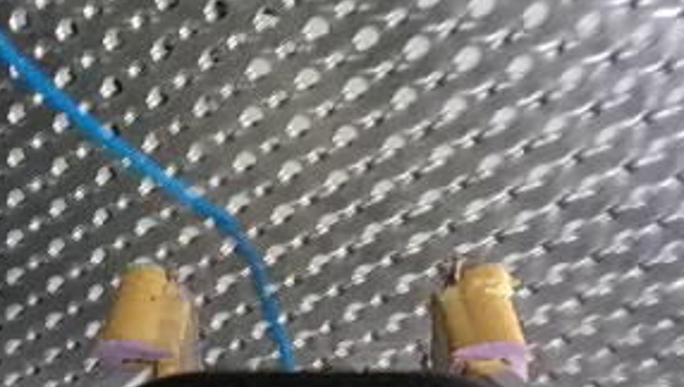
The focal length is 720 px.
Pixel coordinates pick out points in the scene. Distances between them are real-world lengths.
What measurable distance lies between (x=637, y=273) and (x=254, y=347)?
169 mm

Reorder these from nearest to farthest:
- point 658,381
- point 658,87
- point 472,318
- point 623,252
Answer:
point 472,318 < point 658,87 < point 623,252 < point 658,381

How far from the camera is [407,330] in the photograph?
32.3cm

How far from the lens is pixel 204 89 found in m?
0.29

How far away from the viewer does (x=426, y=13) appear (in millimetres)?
271

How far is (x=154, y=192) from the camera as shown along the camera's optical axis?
31.0 cm

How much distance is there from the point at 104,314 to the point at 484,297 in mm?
254

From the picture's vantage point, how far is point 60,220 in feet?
1.05

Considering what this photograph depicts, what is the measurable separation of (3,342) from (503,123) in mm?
258

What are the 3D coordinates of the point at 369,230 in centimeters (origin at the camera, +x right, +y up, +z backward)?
(1.2, -1.6, -30.9)

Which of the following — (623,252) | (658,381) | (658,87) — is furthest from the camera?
(658,381)

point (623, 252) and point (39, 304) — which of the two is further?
point (39, 304)

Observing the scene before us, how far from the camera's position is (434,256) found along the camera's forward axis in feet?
1.01

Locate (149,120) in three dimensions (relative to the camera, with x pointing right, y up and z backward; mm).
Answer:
(-81, 31, -298)

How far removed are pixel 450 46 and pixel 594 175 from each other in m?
0.08

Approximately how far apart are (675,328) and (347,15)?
0.19 metres

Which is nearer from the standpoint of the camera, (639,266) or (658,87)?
(658,87)

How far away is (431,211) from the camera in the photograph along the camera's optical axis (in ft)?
0.98

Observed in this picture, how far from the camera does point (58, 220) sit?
0.32 m

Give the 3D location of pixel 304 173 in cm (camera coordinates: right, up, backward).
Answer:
(-1.6, 0.8, -30.0)

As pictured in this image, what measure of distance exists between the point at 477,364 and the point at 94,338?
26.7 cm

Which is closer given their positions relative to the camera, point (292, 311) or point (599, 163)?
point (599, 163)

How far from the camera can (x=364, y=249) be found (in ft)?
1.02
